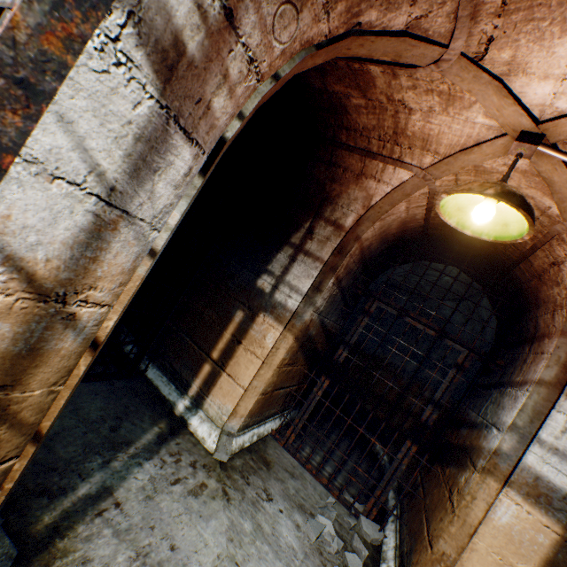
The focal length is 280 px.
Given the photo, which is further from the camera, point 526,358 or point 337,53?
point 526,358

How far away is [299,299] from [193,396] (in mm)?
1492

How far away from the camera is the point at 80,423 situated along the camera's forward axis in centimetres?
210

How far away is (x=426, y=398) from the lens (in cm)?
468

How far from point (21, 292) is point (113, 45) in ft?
2.26

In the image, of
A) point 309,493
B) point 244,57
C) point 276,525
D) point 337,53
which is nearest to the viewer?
point 244,57

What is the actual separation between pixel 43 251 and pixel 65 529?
1.60 metres

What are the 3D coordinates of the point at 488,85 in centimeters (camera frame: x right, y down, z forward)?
(100, -96, 138)

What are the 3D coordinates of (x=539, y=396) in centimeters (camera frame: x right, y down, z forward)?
(177, 78, 196)

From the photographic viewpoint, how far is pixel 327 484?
3111mm

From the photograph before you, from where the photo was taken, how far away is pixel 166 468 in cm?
218

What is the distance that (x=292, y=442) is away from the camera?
367 cm

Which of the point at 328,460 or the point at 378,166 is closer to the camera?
the point at 378,166

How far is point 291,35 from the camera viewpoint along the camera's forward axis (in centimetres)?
101

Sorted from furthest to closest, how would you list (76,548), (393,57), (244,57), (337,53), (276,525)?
1. (276,525)
2. (76,548)
3. (393,57)
4. (337,53)
5. (244,57)

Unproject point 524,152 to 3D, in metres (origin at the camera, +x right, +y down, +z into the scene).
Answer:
(1.30, -0.70, 1.53)

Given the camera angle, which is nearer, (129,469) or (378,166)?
(129,469)

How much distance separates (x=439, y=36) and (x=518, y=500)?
106 inches

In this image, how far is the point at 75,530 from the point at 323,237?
2628 mm

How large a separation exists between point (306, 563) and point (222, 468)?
0.94 meters

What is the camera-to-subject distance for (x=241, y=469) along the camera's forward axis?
104 inches

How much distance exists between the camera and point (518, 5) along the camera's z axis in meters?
1.07

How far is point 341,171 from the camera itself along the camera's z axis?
2598mm
